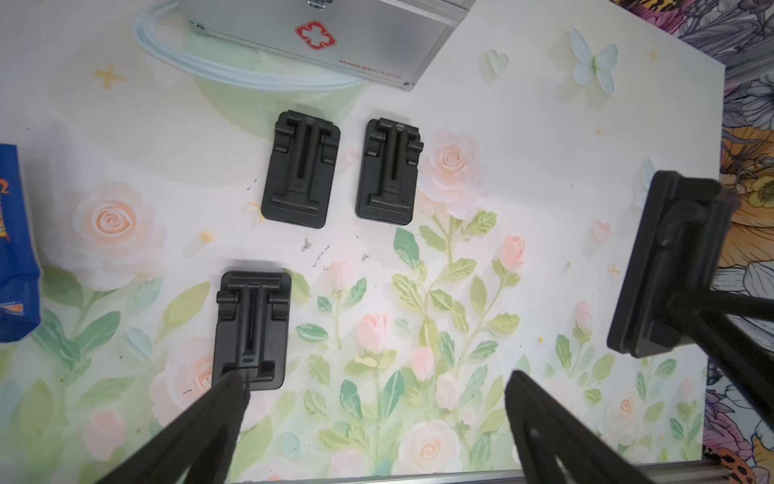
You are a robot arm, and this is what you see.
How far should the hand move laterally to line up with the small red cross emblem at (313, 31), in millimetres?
65 mm to the left.
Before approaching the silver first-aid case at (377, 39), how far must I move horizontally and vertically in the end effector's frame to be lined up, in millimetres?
1 mm to the left, 129 mm up.
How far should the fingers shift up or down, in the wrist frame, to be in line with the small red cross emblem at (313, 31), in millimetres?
135 mm up.
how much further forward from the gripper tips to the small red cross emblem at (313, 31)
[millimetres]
264 mm.
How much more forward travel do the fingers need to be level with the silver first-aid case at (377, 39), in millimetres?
265 mm.
